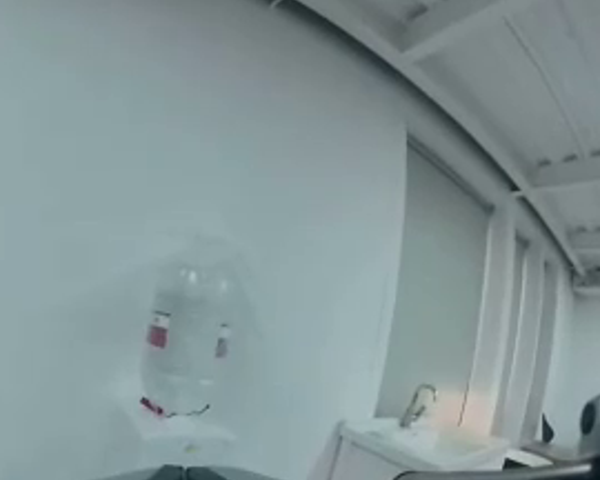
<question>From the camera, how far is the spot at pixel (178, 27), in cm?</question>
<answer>Around 127.6cm.</answer>
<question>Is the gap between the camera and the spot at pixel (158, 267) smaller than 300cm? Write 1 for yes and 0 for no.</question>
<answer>1</answer>
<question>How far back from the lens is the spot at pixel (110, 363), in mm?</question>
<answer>Around 904mm.</answer>
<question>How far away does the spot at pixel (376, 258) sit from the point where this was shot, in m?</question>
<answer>Around 1.781m.</answer>
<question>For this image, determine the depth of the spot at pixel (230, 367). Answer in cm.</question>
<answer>Around 117.5cm.</answer>
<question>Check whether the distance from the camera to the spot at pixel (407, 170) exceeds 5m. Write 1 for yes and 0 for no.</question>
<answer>0</answer>
